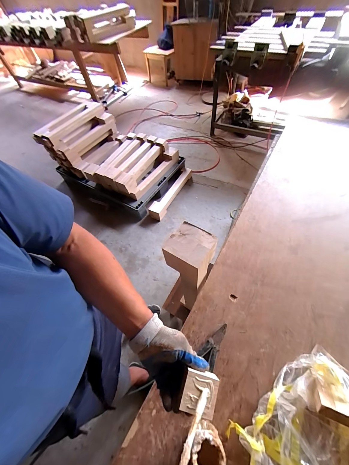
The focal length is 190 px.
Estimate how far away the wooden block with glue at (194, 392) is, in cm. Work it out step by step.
Edge pixels: (213, 373), (203, 418)
Actual size ≈ 8.6 cm
Size in pixels = √((213 − 203)² + (418 − 373)²) = 46 px
Distance = focal length × actual size / size in pixels = 190 × 8.6 / 46 = 35.5 cm
